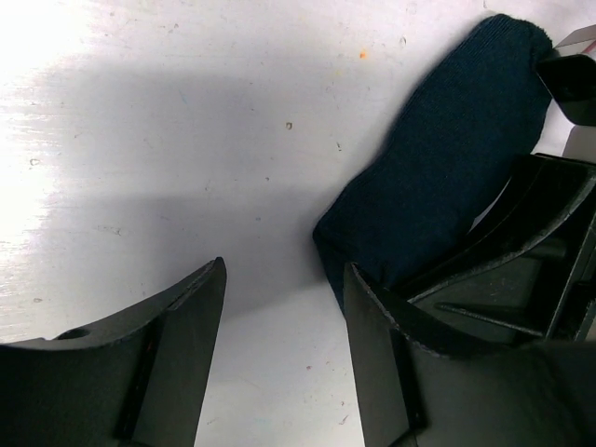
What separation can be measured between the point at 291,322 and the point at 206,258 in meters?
0.058

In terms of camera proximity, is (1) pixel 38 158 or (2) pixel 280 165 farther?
(2) pixel 280 165

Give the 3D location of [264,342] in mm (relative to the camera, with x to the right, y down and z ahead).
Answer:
(-15, 56, 176)

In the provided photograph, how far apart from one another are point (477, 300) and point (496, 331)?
0.019 metres

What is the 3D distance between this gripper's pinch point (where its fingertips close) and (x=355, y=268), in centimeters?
3.2

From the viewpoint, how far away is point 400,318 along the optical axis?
0.088 meters

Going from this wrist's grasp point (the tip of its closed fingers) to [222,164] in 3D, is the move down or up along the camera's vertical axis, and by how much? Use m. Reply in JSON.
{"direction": "up", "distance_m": 0.041}

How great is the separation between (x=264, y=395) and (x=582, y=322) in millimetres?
149

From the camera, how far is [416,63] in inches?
6.39

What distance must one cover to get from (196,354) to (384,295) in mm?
60

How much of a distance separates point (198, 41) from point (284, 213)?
7.3cm

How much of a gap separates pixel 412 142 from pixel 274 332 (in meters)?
0.111

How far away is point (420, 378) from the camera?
5.6 cm

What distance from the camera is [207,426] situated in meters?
0.178

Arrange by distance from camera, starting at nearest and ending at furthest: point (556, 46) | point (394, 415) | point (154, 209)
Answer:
point (394, 415) < point (154, 209) < point (556, 46)

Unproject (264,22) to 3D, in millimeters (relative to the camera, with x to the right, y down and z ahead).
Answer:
(-11, -73, 129)

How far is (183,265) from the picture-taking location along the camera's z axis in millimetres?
146

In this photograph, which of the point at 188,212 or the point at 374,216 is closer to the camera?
the point at 188,212

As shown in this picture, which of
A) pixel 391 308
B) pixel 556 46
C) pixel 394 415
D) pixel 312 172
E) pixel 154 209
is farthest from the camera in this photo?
pixel 556 46

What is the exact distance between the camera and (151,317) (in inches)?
3.40

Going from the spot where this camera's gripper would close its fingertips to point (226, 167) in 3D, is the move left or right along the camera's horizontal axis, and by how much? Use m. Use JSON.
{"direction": "left", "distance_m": 0.021}

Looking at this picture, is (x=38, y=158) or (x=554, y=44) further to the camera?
(x=554, y=44)

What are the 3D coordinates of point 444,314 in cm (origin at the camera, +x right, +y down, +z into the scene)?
(7.3, 4.3, 17.8)

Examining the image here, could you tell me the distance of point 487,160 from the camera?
7.37 inches

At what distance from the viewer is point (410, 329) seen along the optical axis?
0.264 feet

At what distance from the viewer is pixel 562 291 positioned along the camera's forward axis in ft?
0.519

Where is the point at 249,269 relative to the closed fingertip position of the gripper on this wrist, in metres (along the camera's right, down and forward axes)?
(-0.015, 0.001, 0.010)
